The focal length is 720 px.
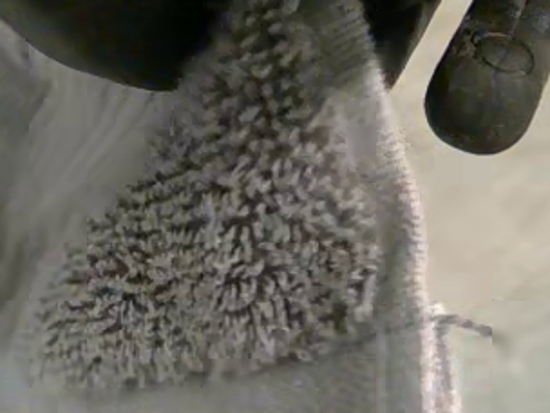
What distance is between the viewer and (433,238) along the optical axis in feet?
2.459

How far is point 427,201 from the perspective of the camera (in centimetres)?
74.2

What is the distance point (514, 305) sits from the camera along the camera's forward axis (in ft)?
2.435

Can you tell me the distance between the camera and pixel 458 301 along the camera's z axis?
2.493 feet

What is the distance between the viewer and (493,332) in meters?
0.758

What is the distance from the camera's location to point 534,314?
0.738 meters

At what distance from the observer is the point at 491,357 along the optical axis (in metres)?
0.765

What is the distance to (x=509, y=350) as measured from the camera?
0.757 m
